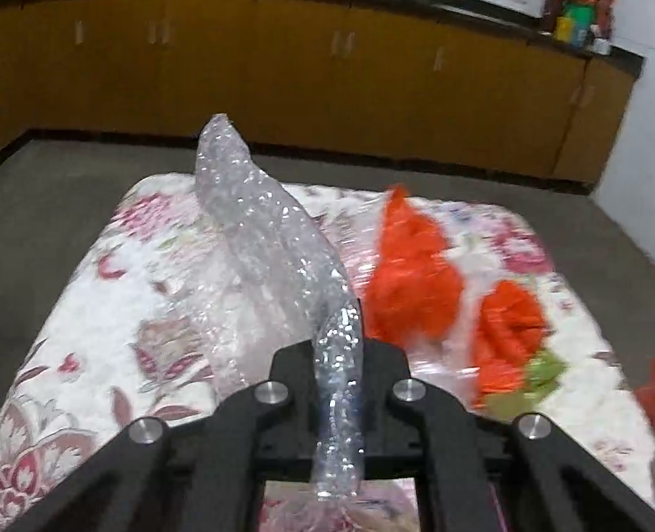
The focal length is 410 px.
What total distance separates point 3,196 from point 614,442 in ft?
6.166

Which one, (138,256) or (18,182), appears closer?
(138,256)

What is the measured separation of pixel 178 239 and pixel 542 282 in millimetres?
431

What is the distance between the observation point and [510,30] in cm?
139.5

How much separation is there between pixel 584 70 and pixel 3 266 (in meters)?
2.508

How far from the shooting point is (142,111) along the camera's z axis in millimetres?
1571

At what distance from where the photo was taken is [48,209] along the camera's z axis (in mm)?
1228

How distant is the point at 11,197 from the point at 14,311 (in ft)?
2.175

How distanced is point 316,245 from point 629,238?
2.183 m

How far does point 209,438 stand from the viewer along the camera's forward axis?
0.070m

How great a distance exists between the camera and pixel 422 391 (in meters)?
0.084

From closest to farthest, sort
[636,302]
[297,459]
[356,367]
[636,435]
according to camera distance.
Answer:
1. [297,459]
2. [356,367]
3. [636,435]
4. [636,302]

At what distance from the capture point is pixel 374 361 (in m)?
0.098

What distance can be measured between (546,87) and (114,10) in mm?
1975

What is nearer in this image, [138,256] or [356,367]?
[356,367]

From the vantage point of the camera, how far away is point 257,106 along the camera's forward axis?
5.253 ft

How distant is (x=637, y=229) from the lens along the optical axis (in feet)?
5.267

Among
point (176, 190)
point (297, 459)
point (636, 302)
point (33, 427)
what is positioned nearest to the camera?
point (297, 459)

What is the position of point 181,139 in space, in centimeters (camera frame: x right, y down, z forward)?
(-67.8, -56.7, 171.0)

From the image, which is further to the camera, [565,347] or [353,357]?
[565,347]

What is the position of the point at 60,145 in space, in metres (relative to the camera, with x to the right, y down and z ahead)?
(-1.318, -0.545, 1.606)

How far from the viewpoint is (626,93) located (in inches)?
60.88

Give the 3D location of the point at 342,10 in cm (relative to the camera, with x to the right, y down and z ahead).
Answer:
(5.5, -99.2, 135.7)
